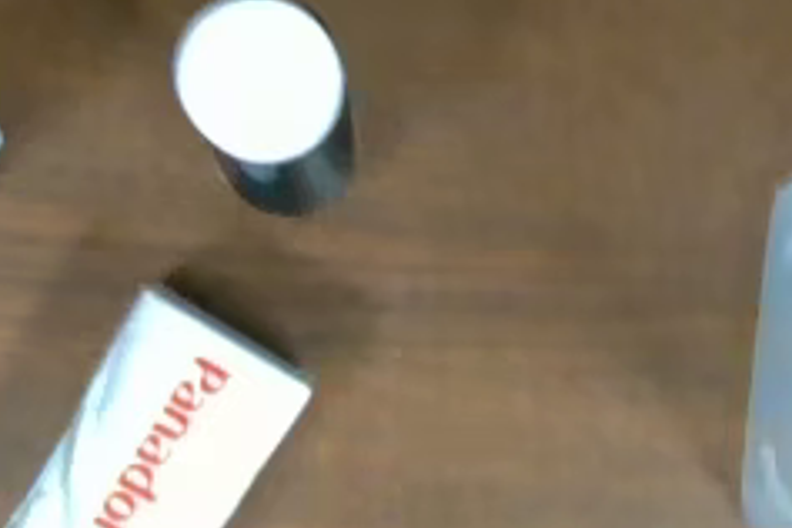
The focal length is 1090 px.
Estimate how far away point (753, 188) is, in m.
0.328
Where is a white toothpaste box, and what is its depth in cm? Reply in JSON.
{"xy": [192, 406], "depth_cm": 27.2}
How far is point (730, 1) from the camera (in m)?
0.333
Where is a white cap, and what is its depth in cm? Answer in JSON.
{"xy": [258, 68], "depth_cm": 20.3}
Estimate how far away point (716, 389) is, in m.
0.321
